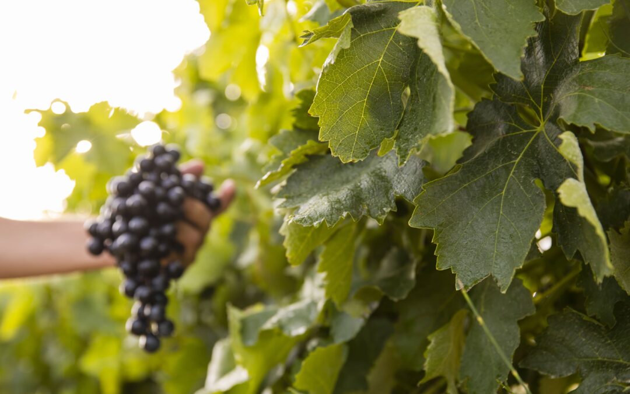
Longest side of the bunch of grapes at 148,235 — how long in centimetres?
19.9 cm
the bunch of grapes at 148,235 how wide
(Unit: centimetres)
13.2 cm
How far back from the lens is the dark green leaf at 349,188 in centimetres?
51.6 cm
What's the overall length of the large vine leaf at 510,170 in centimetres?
17.1 cm
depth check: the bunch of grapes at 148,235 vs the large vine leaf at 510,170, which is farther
the bunch of grapes
